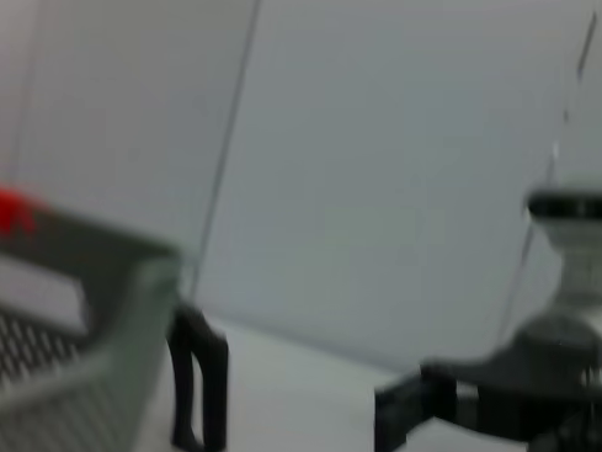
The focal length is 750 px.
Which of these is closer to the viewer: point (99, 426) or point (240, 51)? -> point (99, 426)
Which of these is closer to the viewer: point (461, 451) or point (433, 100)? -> point (461, 451)
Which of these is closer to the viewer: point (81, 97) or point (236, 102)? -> point (81, 97)
